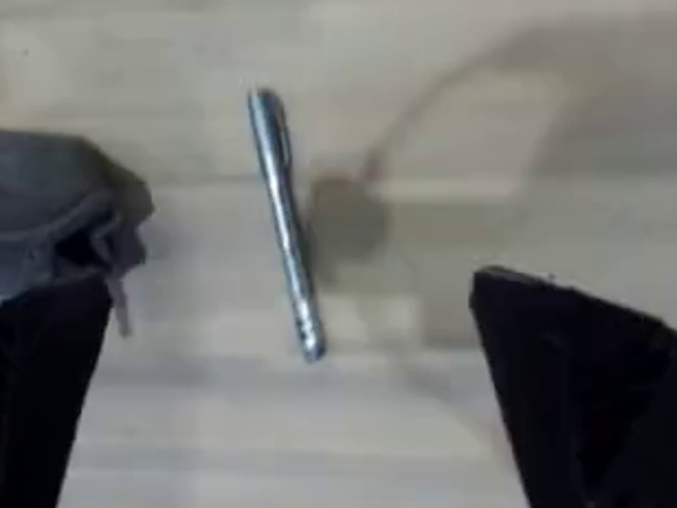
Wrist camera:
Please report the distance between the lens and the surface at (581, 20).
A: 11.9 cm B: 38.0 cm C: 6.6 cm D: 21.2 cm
B: 38.0 cm
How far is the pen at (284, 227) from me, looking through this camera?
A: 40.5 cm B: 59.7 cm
A: 40.5 cm
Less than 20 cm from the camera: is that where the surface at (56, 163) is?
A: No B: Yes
A: No
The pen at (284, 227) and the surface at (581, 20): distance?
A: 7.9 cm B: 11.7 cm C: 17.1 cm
C: 17.1 cm
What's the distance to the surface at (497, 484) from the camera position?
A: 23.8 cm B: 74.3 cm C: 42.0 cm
C: 42.0 cm
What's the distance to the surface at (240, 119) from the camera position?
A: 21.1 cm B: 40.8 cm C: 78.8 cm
B: 40.8 cm
